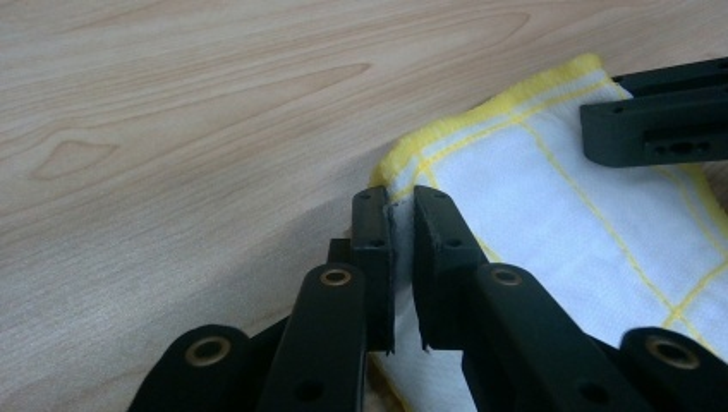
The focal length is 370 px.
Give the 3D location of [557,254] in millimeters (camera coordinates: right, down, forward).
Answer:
(55, 14, 105)

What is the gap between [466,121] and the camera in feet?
0.408

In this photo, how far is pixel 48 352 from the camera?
8.5 cm

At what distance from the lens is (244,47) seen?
0.137 m

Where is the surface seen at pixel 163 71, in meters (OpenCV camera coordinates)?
(-0.067, -0.046, 0.125)

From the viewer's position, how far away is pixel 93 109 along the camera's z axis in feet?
0.371

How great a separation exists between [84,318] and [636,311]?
14.3 centimetres

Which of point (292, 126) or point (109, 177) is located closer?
point (109, 177)

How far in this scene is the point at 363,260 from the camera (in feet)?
0.251

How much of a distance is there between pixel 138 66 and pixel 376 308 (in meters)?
0.113

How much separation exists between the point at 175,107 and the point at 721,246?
7.54 inches

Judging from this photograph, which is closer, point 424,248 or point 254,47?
point 424,248

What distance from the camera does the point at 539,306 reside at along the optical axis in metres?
0.061

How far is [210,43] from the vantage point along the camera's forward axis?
0.134 m

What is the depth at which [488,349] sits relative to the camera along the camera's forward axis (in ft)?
0.202

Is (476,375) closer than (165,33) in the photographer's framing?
Yes

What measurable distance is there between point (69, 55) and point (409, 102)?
0.378 feet
